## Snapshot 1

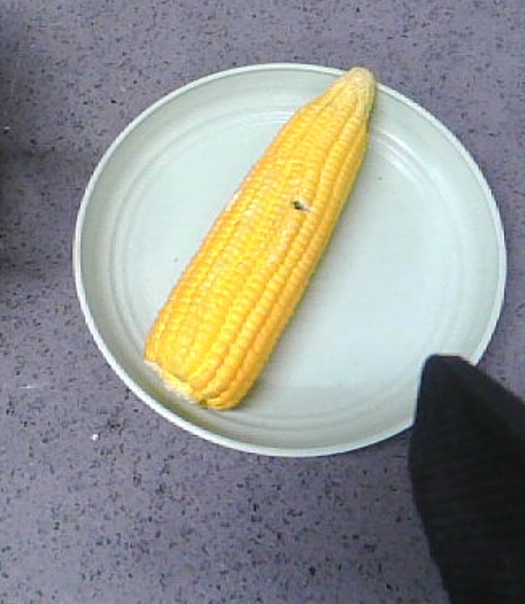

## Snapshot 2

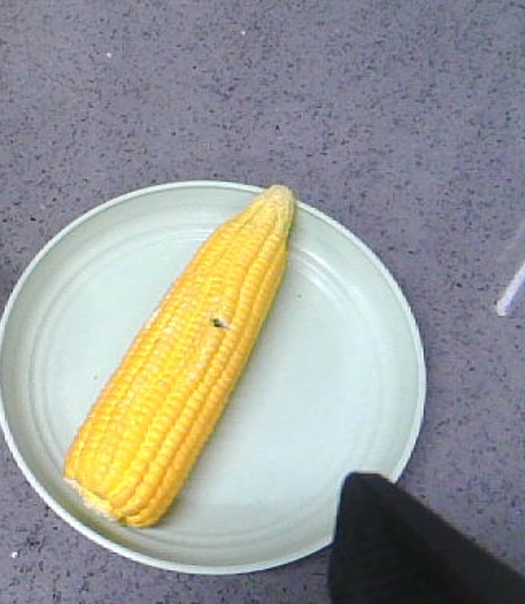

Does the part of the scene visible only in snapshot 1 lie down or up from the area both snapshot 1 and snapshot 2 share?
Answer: down
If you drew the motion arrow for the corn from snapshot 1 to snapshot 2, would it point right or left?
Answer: left
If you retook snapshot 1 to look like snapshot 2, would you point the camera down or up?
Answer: up
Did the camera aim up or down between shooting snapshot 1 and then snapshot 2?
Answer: up
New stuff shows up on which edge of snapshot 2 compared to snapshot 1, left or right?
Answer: right
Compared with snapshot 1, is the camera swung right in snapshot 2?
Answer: yes
